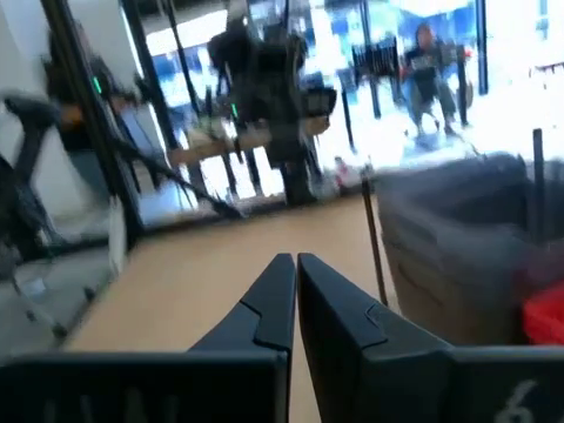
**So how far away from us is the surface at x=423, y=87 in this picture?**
Approximately 357.2 cm.

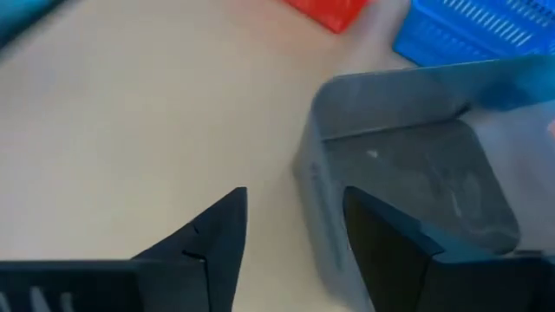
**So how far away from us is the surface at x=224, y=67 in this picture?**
Approximately 23.1 cm.

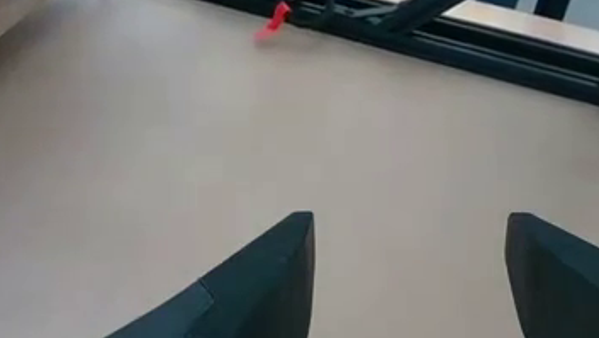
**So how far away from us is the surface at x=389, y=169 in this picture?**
Approximately 45.5 cm.

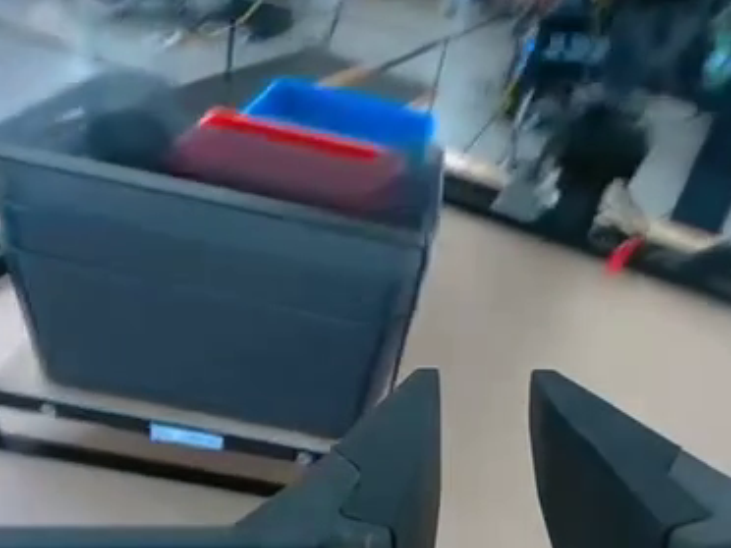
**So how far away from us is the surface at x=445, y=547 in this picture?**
Approximately 37.0 cm.

